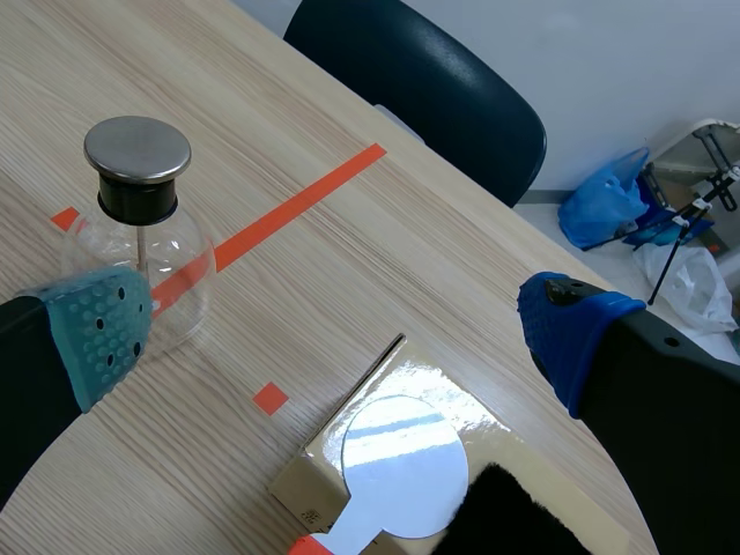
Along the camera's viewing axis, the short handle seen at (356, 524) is 21 cm out.
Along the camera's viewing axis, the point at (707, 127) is 162 cm out.
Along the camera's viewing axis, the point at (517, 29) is 112 cm out.
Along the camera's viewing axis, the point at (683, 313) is 172 cm out.
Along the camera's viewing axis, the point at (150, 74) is 49 cm out.
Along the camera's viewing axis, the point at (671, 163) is 182 cm out.
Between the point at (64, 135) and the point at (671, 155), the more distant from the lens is the point at (671, 155).
